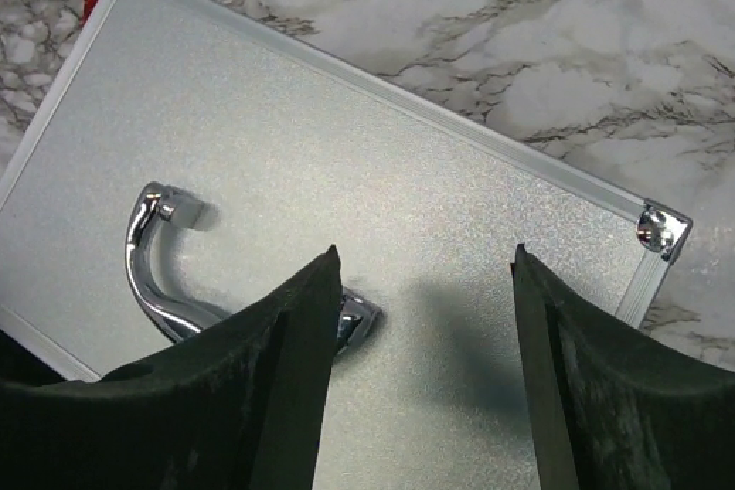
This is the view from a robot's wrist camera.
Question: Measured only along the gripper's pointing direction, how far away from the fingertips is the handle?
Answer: Something like 0.7 cm.

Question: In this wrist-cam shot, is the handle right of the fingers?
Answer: no

